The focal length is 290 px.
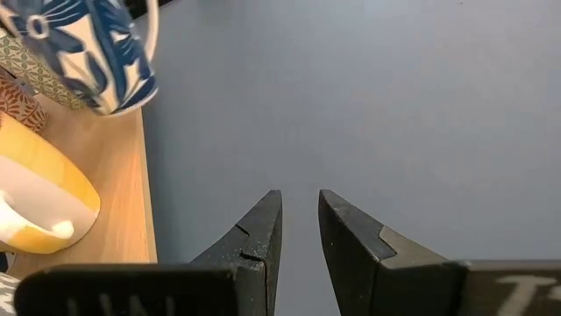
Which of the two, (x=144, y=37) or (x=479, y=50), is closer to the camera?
(x=479, y=50)

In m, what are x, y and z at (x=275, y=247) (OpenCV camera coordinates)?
(-0.001, 0.023, 0.073)

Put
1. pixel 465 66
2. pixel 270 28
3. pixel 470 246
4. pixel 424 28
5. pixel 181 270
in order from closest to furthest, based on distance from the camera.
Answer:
1. pixel 181 270
2. pixel 470 246
3. pixel 465 66
4. pixel 424 28
5. pixel 270 28

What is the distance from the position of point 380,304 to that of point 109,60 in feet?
0.892

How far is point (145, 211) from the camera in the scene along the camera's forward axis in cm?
24.3

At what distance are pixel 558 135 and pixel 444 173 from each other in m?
0.092

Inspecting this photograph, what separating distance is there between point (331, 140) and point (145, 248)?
0.644 feet

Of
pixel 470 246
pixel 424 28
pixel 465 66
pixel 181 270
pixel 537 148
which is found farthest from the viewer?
pixel 424 28

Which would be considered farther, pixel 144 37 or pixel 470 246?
pixel 144 37

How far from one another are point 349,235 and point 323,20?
41.0 centimetres

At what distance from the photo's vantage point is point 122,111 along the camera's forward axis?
0.900 ft

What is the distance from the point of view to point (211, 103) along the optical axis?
0.388m

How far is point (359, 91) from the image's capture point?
32.0 centimetres

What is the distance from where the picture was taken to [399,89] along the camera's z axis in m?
0.305

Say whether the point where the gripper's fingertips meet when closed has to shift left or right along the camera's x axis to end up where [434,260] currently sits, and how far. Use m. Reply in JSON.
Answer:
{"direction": "right", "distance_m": 0.023}

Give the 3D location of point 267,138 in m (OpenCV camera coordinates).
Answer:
(-0.013, -0.023, 0.323)

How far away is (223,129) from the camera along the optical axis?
352mm

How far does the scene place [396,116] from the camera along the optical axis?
0.287 meters

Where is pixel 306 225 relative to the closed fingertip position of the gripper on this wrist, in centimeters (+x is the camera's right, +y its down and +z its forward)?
(1.3, 4.0, 14.3)

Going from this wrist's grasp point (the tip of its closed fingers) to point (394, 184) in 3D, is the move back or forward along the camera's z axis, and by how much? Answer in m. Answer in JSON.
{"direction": "forward", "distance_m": 0.139}

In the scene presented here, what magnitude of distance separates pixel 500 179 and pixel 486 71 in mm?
124

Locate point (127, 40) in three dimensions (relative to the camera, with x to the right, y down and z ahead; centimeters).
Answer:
(-13.1, -10.2, 24.4)

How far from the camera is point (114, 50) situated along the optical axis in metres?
0.240

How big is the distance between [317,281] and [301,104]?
19.4 centimetres

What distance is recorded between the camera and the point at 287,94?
0.352 meters

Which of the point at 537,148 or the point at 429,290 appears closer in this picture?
the point at 429,290

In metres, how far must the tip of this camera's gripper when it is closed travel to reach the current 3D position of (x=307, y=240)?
0.146
